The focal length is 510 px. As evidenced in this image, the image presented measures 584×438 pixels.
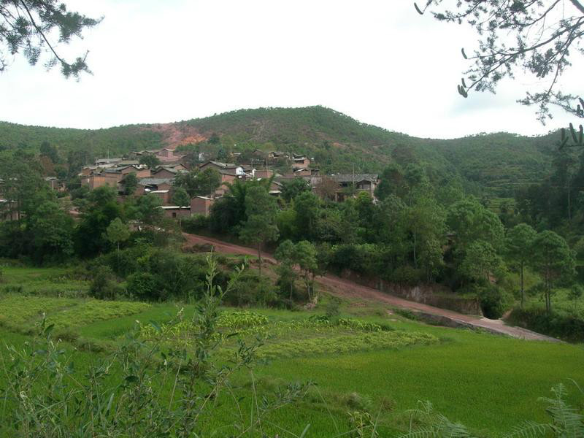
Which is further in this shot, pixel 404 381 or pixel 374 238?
pixel 374 238

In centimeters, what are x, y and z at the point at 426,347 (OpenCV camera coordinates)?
(440, 421, 1648)

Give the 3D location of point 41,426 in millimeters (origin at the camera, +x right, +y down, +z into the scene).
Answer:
(-1089, 904, 2199)

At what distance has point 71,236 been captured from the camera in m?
34.4

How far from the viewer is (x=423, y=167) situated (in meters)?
44.8

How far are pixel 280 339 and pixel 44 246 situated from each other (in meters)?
24.8

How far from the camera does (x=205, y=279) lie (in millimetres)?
2570

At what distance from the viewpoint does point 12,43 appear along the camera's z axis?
757 centimetres

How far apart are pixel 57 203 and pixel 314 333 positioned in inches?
971

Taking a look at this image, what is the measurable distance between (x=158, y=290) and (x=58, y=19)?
2017 centimetres

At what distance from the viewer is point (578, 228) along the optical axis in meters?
35.1

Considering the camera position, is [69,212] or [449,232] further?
[69,212]

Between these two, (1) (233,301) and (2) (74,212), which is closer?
(1) (233,301)

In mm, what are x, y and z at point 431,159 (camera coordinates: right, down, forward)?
(18096, -7702, 65375)

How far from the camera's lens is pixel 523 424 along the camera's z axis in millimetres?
2270

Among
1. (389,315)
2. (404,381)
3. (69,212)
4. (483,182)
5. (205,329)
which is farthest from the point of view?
(483,182)

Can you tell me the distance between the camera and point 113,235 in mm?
31078

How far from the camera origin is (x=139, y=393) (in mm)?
2342

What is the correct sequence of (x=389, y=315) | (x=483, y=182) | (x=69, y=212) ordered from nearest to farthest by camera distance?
(x=389, y=315) → (x=69, y=212) → (x=483, y=182)

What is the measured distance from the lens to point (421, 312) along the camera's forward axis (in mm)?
25297

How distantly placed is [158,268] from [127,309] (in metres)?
6.69

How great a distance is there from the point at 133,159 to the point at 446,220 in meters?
45.3

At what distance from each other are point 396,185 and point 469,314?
13.5 meters
